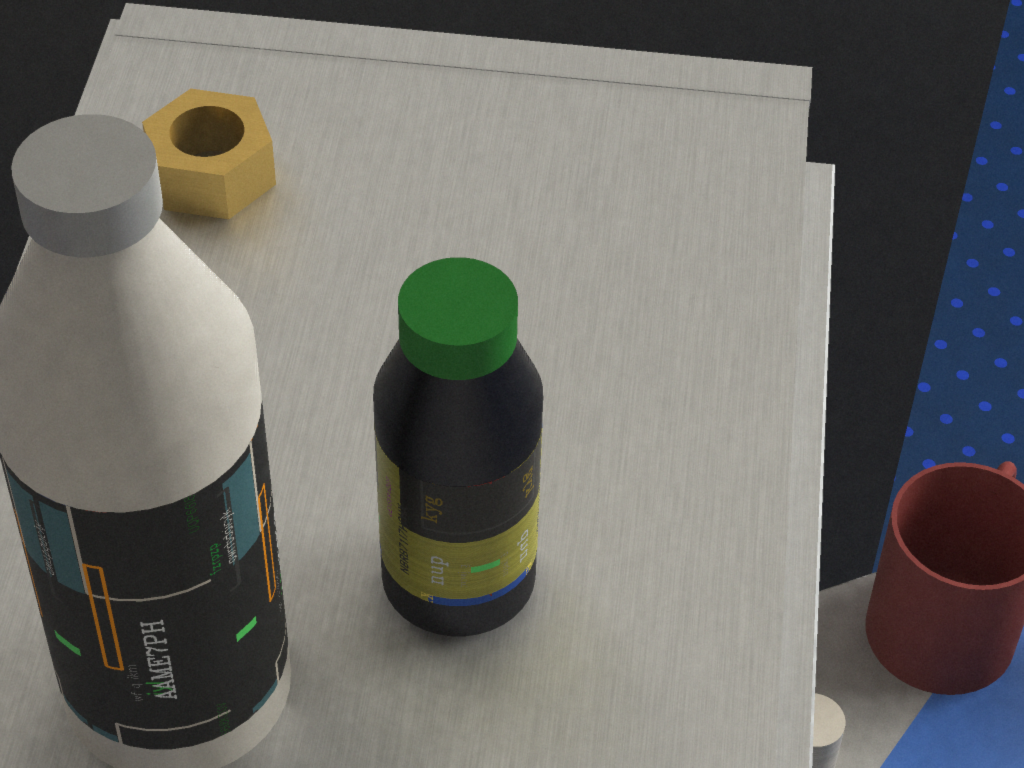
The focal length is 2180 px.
**How much is the distance from the bottle at (458, 452) to the nut at (211, 131)? Roughly is fine.**
approx. 23 centimeters

**Which of pixel (966, 510) or the nut at (211, 131) is the shorter distance from the camera?**
the nut at (211, 131)

**Which of these is closer to the viewer: the mug at (958, 545) or the bottle at (458, 452)?**
the bottle

**Which is the more distant of pixel (794, 344) and pixel (826, 598)?**
pixel (826, 598)

